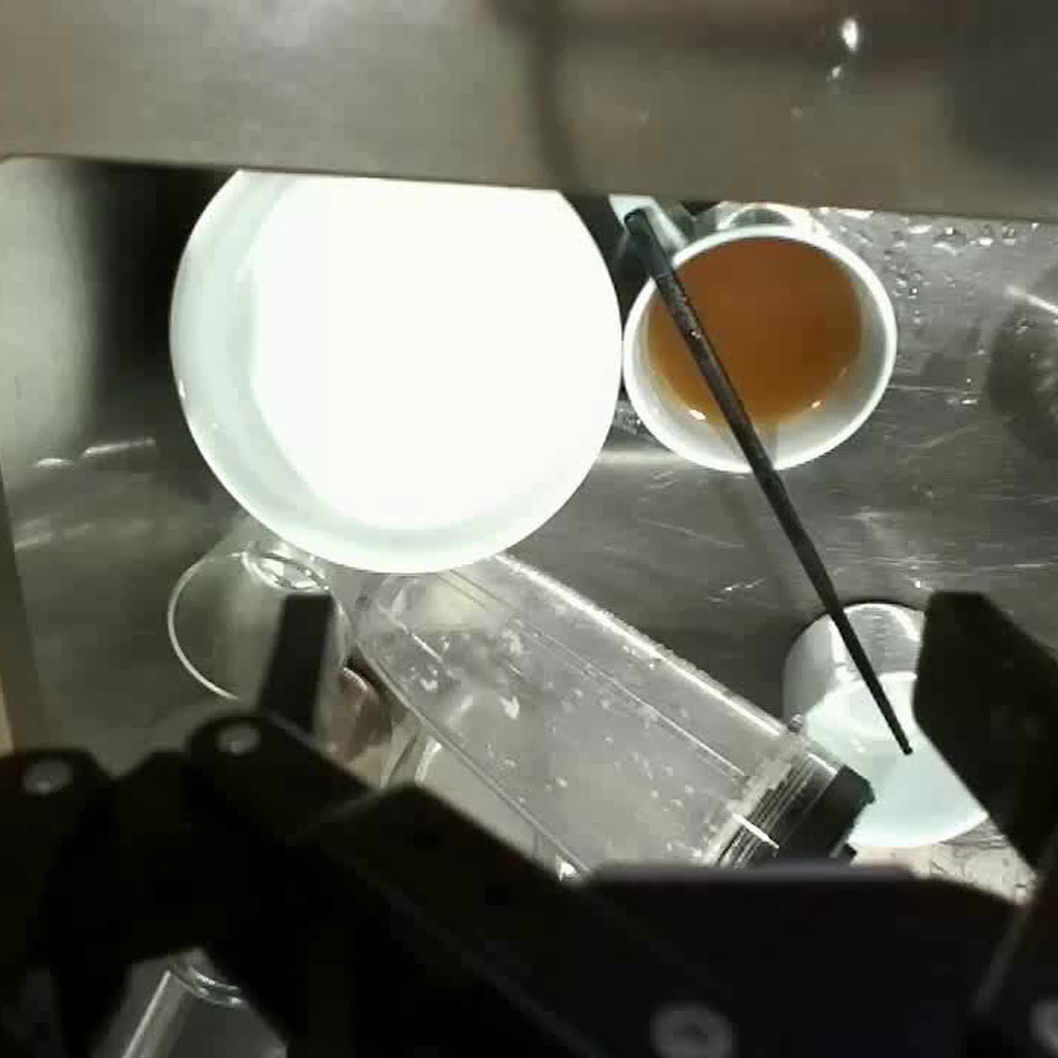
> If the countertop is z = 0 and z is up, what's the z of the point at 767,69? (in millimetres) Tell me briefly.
It's 0 mm up.
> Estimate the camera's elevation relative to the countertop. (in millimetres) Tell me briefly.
It's 244 mm up.
